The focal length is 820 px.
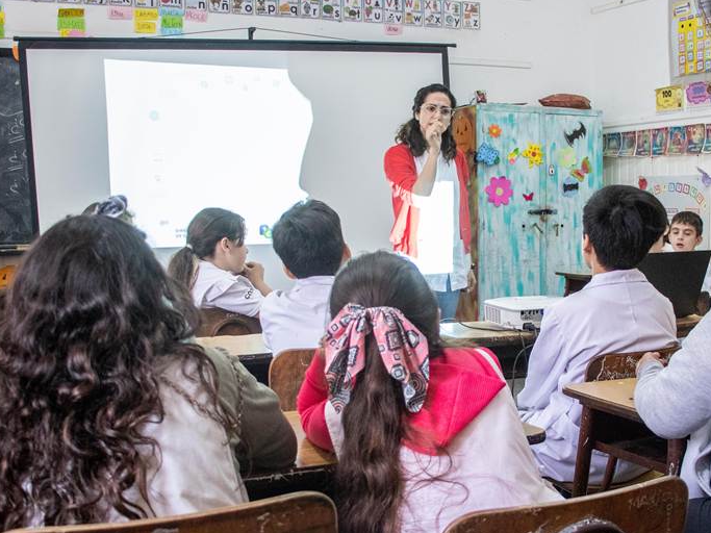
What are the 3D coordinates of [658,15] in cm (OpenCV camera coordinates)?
(220, -182, 586)

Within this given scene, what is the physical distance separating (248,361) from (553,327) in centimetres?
93

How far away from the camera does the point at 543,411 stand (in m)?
2.25

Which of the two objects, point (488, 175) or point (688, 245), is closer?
point (688, 245)

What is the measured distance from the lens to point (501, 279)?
5.77 meters

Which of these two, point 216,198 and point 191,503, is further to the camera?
point 216,198

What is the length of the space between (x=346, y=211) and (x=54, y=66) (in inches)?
77.1

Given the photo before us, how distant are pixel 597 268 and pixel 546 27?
4.62 m

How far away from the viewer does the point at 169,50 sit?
16.1 ft

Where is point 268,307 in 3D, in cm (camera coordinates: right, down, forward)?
(-27, 13, 257)

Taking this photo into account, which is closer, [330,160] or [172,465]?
[172,465]

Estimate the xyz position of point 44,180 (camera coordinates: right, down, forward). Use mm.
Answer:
(-1756, -486, 4753)

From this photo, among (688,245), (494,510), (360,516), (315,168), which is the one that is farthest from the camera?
(315,168)

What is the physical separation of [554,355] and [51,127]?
11.6 feet

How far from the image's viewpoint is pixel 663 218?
2329 mm

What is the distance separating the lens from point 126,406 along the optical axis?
43.4 inches

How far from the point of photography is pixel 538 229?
5889 mm

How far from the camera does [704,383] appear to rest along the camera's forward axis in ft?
4.58

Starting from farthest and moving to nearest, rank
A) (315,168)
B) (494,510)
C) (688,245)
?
(315,168), (688,245), (494,510)

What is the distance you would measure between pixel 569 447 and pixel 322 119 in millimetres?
3574

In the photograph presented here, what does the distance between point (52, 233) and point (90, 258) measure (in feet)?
0.23

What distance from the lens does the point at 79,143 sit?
15.8 ft

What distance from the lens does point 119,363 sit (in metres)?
1.13
